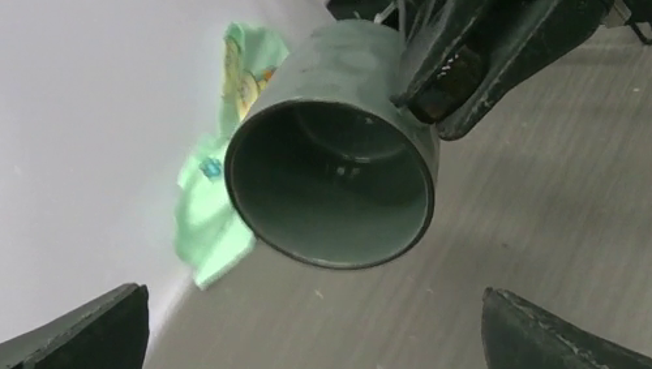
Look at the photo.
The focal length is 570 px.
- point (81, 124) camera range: 63 cm
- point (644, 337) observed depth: 34 cm
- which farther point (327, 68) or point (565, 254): Point (565, 254)
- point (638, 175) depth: 41 cm
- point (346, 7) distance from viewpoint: 72 cm
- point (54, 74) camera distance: 60 cm
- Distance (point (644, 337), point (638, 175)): 13 cm
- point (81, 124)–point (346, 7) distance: 35 cm
